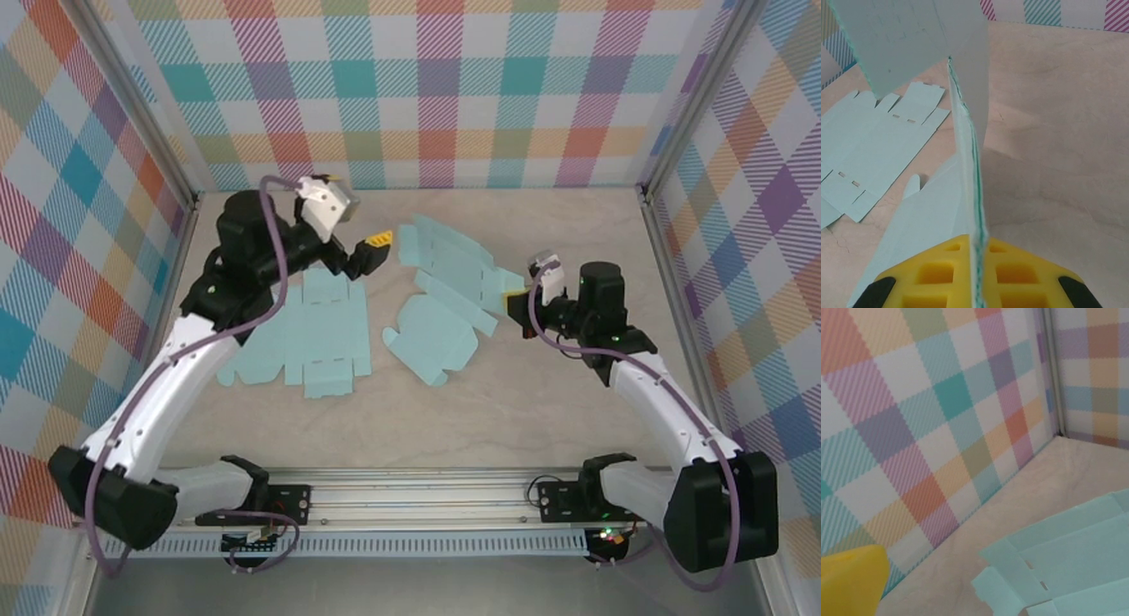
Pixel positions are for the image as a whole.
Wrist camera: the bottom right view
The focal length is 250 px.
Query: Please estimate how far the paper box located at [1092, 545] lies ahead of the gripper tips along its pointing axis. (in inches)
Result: ~6.6 inches
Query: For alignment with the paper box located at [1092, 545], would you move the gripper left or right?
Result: right
